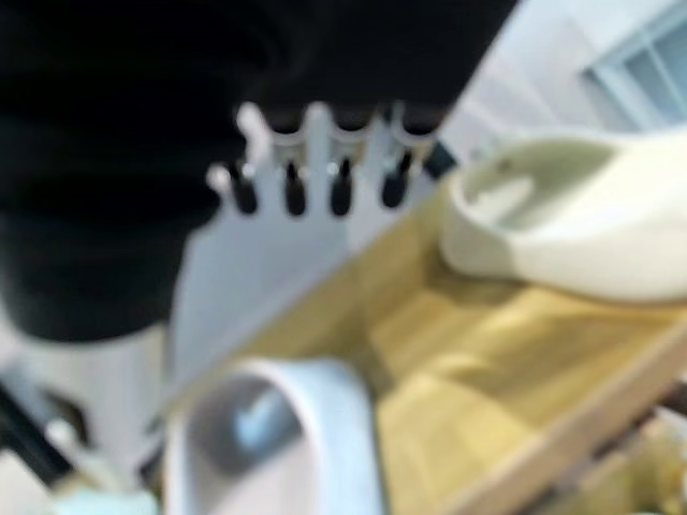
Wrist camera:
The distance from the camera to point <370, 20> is 7.8 cm.
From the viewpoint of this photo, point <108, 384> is 13.7 cm away.
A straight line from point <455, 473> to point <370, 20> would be 16.7 cm long.
